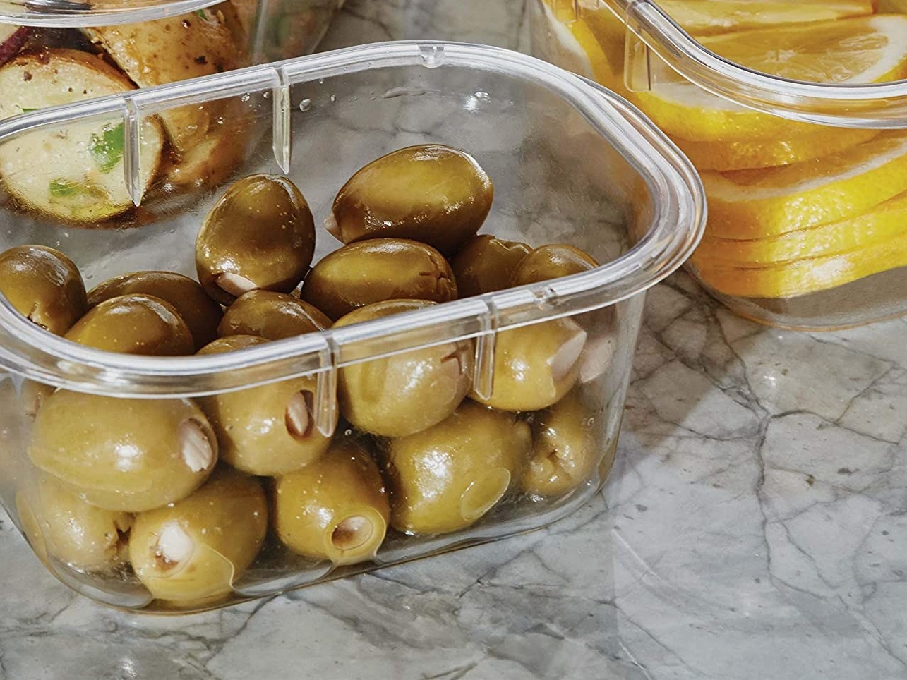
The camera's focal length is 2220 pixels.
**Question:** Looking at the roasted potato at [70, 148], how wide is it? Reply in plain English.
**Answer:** It's about 3.5cm across.

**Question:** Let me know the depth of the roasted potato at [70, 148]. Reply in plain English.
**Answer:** It's 41.5cm away.

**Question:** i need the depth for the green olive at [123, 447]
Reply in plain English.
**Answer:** The green olive at [123, 447] sits about 36.3cm away.

